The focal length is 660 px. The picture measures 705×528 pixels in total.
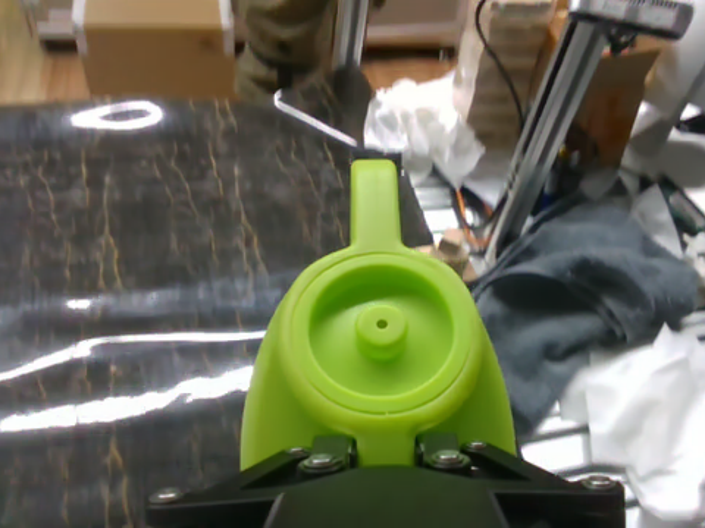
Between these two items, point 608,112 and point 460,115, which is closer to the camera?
point 608,112

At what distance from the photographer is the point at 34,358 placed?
648 mm

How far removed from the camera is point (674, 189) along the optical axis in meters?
0.87

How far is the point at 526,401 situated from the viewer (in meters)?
0.64

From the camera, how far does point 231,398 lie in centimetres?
64.3

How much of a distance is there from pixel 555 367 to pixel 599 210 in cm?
24.4

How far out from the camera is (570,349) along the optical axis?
68.2 centimetres

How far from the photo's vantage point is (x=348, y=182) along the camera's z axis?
2.757 ft

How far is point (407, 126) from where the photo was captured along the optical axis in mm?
855

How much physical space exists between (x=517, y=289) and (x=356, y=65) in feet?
1.38

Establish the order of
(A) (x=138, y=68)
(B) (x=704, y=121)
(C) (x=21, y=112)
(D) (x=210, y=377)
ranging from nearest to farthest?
(D) (x=210, y=377), (C) (x=21, y=112), (B) (x=704, y=121), (A) (x=138, y=68)

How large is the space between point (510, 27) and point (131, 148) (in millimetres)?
480

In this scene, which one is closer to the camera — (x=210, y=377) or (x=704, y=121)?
(x=210, y=377)

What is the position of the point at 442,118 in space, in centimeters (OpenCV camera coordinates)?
(11.6, -18.8, 84.8)

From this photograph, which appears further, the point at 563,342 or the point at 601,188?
the point at 601,188

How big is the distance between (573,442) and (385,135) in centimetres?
44.3

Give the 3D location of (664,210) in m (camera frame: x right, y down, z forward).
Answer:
(0.406, -0.070, 0.841)

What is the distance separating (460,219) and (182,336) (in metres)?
0.36

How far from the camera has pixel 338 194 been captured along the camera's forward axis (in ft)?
2.72

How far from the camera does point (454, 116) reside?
85.0cm

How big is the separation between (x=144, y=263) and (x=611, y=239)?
20.89 inches

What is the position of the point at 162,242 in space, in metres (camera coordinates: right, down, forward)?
(-0.210, -0.024, 0.752)

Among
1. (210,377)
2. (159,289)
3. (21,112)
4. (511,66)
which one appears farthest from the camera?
(21,112)
